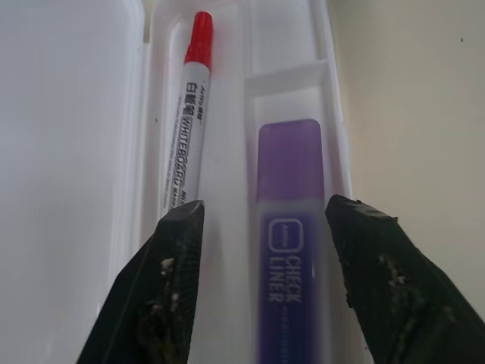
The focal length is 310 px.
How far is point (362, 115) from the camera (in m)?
0.132
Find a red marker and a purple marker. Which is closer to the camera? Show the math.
Red marker: at (184, 162), depth ≈ 13.8 cm
Purple marker: at (290, 166), depth ≈ 11.1 cm
Compare the depths: 11.1 < 13.8
Answer: purple marker
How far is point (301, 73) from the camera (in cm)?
14.1
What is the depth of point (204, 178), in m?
0.140
